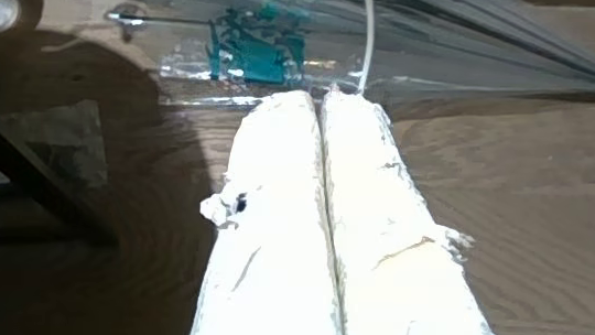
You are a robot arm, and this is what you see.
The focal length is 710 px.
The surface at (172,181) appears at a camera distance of 75.1cm.
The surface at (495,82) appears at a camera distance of 75.7cm.
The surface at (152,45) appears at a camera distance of 78.6cm.
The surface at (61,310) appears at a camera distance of 72.4cm.
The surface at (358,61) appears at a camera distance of 73.3cm.
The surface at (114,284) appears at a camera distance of 72.9cm.
